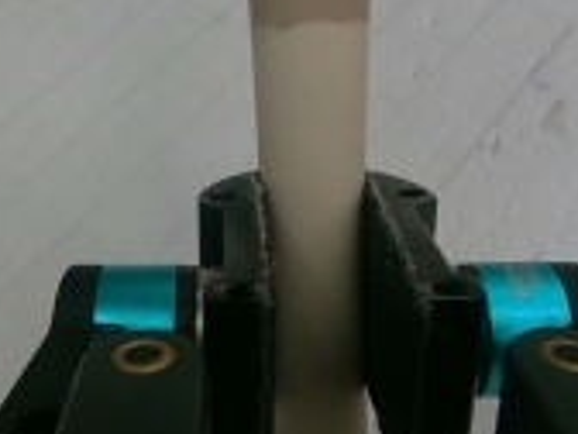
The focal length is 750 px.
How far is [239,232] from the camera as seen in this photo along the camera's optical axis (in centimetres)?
8.8

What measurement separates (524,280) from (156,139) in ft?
0.376

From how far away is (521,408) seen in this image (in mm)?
67

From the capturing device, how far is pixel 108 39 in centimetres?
19.9

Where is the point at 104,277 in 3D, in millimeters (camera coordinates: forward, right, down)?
(82, -21, 7)

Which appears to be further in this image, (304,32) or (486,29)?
(486,29)

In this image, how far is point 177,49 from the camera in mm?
195

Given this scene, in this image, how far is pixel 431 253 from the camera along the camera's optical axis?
0.083m

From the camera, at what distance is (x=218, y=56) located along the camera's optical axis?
0.193 m

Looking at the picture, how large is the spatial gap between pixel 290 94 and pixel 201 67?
0.108 meters

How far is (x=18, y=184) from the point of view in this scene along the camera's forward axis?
172 mm

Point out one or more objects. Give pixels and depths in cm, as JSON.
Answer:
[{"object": "pale shaft", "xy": [307, 108], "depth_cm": 8.9}]

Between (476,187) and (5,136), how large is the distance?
0.113m

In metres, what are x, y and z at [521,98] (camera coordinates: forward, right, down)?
(0.180, 0.054, -0.028)

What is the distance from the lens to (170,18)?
20.3 cm

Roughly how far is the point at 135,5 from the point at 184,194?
0.228ft

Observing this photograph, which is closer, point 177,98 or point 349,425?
point 349,425

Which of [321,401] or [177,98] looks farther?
[177,98]
